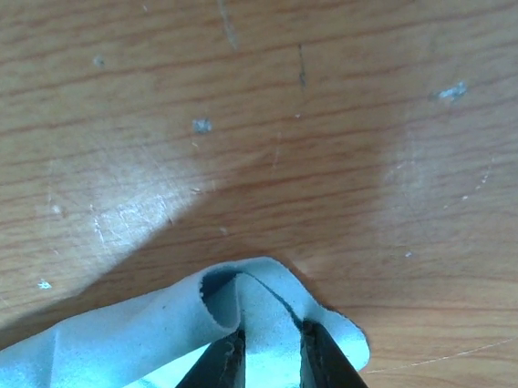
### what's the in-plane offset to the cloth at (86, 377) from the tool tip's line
left by 4.8 centimetres, down by 0.5 centimetres

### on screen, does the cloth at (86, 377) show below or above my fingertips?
below

